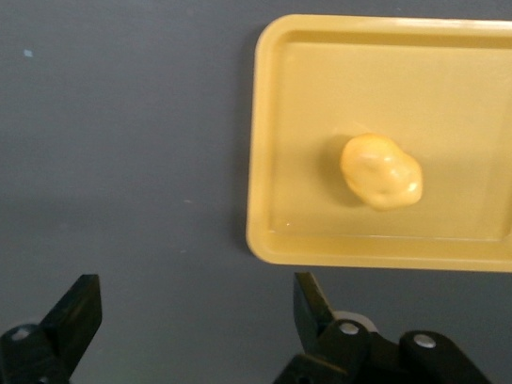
Q1. Would the yellow-orange potato be cut away before the middle if you cropped the photo bit by bit from its right side?
A1. Yes

Q2. To get the yellow-orange potato more centred, should the arm rotate the camera a bit right?
A2. Yes

